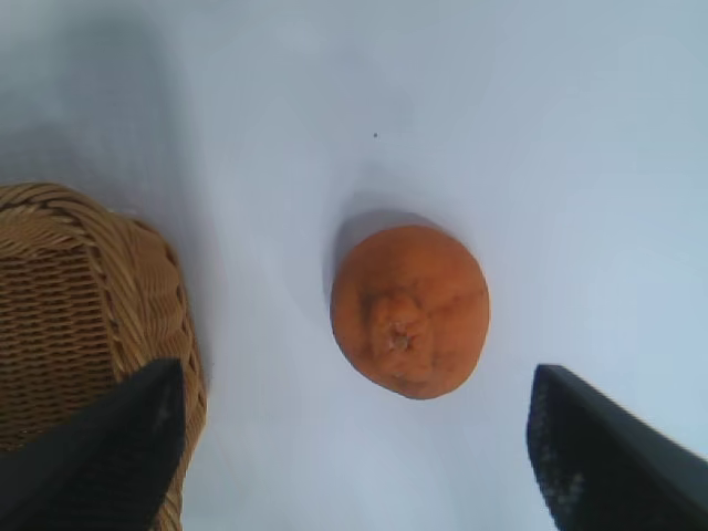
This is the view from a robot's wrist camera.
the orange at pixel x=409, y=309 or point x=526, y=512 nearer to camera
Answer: orange at pixel x=409, y=309
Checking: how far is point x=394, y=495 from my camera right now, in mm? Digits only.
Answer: 319
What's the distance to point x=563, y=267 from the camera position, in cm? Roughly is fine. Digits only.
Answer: 28
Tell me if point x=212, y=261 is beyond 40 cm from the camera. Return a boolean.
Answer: false
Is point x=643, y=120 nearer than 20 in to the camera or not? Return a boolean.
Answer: true
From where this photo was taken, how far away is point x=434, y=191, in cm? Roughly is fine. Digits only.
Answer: 29
